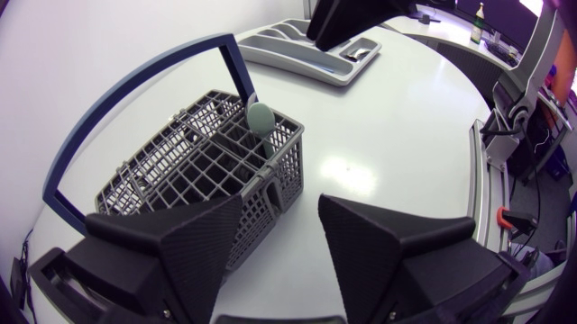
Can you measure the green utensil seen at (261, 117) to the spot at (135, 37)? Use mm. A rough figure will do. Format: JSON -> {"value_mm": 625}
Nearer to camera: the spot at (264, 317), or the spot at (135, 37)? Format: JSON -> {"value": "spot at (264, 317)"}
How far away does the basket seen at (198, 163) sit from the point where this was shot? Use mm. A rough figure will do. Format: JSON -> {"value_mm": 181}
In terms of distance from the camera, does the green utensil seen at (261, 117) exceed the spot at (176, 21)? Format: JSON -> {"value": false}
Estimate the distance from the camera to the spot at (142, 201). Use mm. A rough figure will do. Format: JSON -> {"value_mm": 154}
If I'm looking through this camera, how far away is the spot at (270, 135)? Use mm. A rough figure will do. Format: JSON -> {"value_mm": 190}
